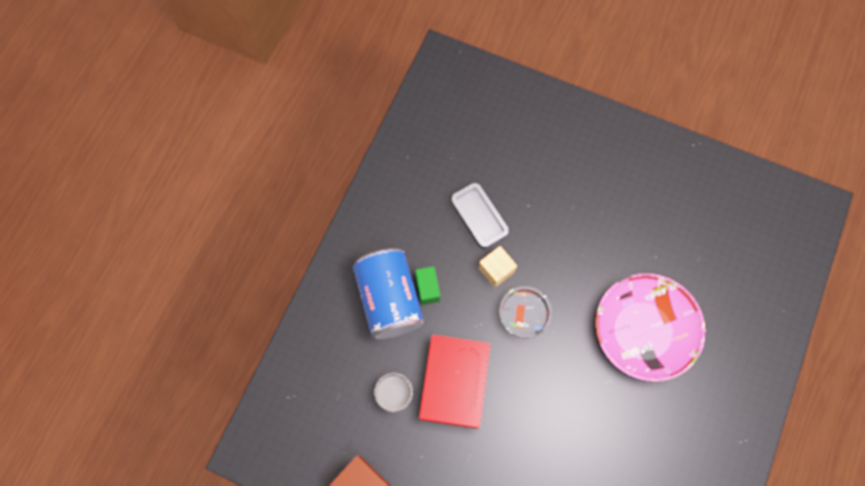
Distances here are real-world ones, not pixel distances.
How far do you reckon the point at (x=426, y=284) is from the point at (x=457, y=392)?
6.1 inches
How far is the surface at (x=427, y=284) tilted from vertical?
89 deg
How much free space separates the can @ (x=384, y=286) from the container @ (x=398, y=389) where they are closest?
2.0 inches
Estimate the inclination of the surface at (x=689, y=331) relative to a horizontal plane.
47 deg
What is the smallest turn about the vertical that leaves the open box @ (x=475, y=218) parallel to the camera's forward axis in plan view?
31 deg
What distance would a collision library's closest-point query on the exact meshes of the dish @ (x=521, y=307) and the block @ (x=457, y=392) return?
1.3 inches
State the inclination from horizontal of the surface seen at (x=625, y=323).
0 deg
